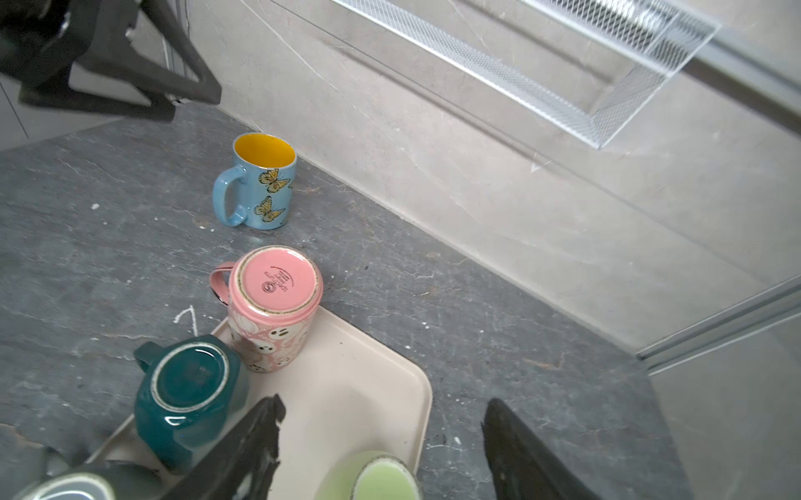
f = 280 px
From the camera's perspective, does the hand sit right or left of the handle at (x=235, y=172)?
right
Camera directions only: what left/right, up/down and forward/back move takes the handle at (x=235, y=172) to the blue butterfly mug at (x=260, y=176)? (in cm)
right 2.6 / down 0.0 / forward 1.5
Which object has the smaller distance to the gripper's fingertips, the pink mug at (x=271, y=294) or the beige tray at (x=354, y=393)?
pink mug
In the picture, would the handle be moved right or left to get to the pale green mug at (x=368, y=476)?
right
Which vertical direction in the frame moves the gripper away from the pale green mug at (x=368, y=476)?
up
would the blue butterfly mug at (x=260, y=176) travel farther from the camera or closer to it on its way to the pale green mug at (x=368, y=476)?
closer
